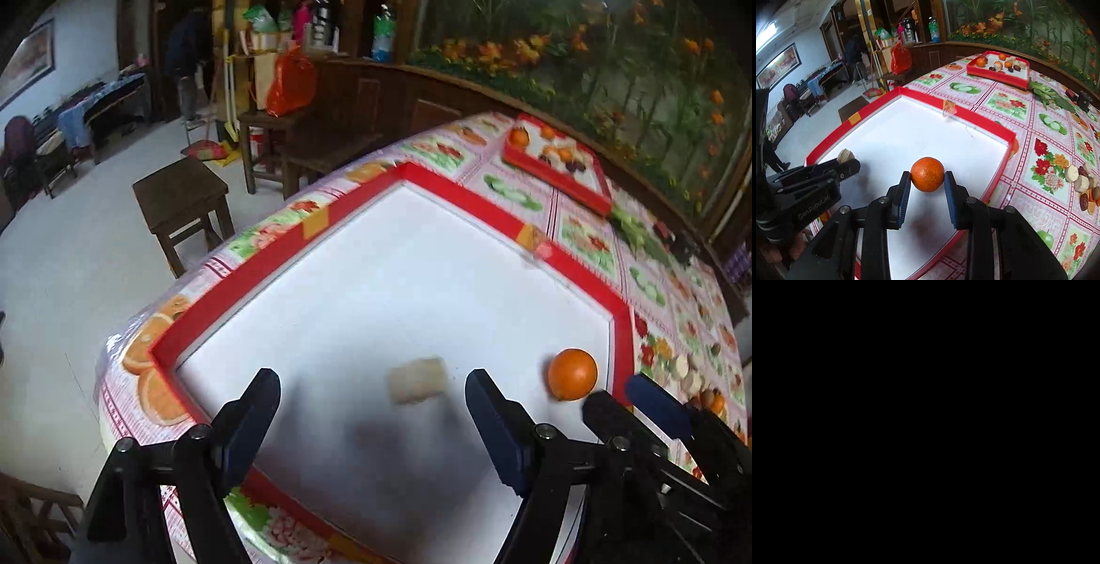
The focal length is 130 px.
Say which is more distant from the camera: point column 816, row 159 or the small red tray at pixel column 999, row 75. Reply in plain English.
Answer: The small red tray at pixel column 999, row 75, it's more distant.
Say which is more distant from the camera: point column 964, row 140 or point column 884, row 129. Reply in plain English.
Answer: Point column 884, row 129, it's more distant.
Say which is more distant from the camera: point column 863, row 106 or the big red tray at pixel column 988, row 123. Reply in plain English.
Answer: Point column 863, row 106, it's more distant.
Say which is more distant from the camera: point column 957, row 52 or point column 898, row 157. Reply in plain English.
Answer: Point column 957, row 52, it's more distant.
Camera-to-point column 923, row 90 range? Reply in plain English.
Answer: Approximately 0.297 meters.
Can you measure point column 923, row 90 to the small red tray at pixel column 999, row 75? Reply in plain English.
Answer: About 0.210 meters apart.
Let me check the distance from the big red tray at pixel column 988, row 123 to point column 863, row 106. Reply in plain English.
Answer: They're about 0.886 meters apart.
